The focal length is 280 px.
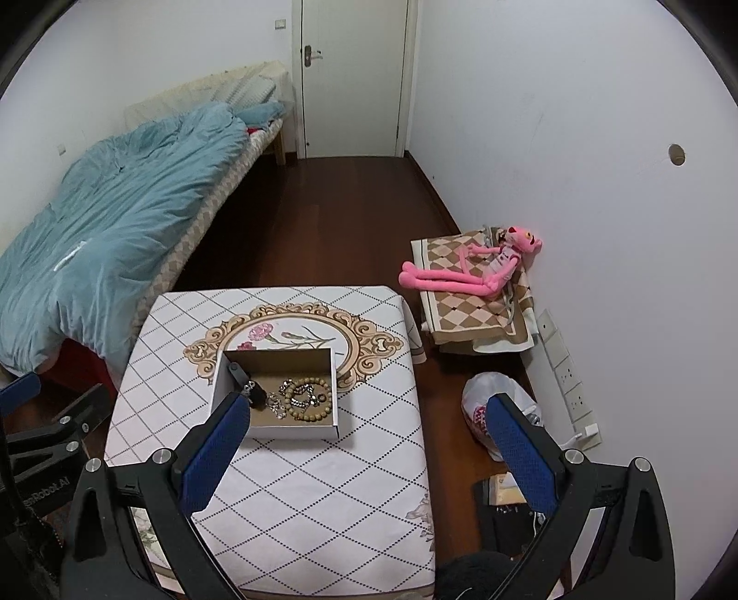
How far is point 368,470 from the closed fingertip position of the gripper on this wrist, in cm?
30.1

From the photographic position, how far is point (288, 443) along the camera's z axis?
15.08 inches

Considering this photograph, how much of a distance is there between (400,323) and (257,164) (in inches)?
93.02

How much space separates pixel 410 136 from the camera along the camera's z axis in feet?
6.781

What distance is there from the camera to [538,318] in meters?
0.800

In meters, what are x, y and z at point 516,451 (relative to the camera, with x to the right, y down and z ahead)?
(0.053, 0.048, 0.082)

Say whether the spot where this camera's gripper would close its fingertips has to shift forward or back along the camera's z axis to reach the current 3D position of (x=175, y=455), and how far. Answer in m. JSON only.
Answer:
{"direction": "back", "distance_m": 0.063}

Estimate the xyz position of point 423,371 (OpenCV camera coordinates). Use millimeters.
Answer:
(196, 199, 966)

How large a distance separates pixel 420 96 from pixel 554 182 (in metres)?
1.602

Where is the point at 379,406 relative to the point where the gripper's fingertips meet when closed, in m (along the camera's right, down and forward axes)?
(0.019, 0.108, 0.301)

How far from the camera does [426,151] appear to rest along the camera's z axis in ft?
5.785

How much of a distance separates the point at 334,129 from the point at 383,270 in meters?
1.563

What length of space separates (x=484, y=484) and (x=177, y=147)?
199.1cm

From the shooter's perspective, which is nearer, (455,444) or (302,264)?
(455,444)

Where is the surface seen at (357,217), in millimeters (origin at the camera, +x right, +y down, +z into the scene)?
(-53, -561, 1585)

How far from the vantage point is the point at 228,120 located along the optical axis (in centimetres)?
116.7

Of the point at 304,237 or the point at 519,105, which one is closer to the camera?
the point at 519,105

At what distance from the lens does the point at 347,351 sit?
0.493 metres

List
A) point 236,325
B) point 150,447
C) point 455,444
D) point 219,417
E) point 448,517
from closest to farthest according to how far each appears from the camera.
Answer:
point 219,417 → point 150,447 → point 236,325 → point 448,517 → point 455,444

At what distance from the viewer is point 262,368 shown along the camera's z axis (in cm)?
43.7

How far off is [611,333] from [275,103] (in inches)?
88.45

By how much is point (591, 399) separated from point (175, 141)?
2.283 meters

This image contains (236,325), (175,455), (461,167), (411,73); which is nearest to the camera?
(175,455)

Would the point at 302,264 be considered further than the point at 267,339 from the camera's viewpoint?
Yes

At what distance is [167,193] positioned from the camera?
64.9cm

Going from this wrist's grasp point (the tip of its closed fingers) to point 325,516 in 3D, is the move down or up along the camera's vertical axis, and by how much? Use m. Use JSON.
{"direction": "down", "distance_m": 0.242}

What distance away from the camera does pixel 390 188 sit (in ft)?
6.078
